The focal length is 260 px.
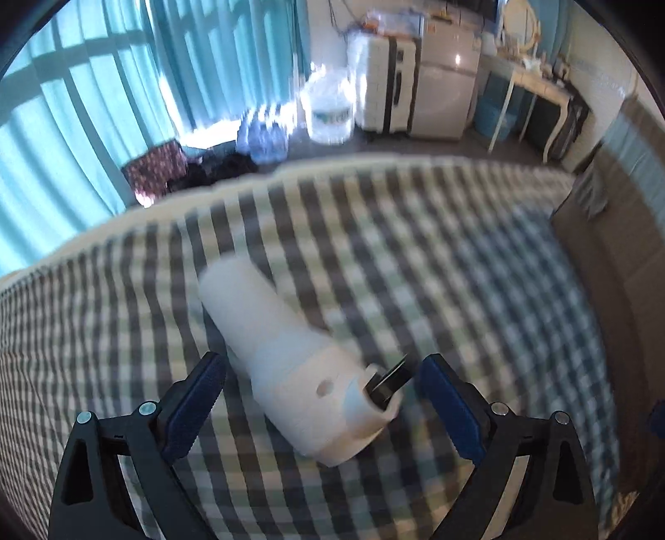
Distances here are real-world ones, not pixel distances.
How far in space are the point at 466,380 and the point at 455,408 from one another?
44 millimetres

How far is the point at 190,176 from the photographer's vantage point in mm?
984

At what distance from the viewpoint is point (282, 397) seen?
0.279 ft

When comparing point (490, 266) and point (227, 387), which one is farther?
point (490, 266)

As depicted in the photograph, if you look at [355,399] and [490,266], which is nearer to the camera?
[355,399]

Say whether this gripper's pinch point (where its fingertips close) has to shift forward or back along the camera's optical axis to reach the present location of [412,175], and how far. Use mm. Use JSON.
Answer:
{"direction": "forward", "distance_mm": 30}

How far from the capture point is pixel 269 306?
0.108 m

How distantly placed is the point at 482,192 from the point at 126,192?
1317mm

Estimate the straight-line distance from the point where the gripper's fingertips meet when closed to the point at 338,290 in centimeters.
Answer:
3.4

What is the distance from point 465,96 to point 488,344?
1.639m

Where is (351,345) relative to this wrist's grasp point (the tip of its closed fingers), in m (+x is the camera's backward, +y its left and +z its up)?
(0.008, -0.014, 0.005)

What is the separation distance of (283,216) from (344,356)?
0.298 ft

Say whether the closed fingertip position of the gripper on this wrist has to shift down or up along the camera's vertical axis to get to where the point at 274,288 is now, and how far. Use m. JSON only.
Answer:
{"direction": "up", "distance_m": 0.033}

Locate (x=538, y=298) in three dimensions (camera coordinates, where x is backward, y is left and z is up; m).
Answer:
(-0.128, -0.146, -0.009)

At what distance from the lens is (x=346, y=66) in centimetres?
111.5

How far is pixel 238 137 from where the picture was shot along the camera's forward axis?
1.093 meters

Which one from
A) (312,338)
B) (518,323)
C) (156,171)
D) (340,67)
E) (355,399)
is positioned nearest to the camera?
(355,399)

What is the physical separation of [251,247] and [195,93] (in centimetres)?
178.6

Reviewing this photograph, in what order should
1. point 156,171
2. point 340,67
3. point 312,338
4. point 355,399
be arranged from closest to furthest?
point 355,399, point 312,338, point 156,171, point 340,67

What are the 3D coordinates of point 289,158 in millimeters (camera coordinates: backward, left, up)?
(-1214, 172, 658)

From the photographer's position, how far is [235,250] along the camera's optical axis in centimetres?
14.2

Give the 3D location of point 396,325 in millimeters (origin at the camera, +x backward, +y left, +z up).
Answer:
(-125, -38, -20)

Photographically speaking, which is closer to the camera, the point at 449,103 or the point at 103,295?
the point at 103,295

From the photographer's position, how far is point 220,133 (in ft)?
4.508

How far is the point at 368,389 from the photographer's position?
0.083 m

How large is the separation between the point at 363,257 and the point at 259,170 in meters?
1.219

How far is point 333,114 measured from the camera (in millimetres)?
1115
